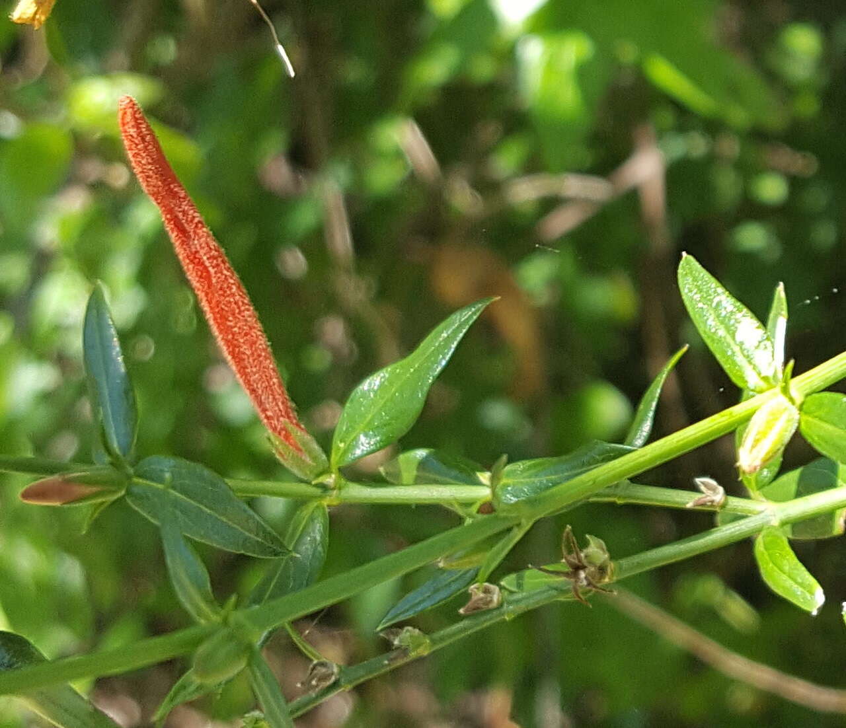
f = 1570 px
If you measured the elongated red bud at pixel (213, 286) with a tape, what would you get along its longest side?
Approx. 0.040 metres
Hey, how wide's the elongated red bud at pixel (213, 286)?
Approx. 0.004 metres
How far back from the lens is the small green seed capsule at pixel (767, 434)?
Approx. 0.139 metres
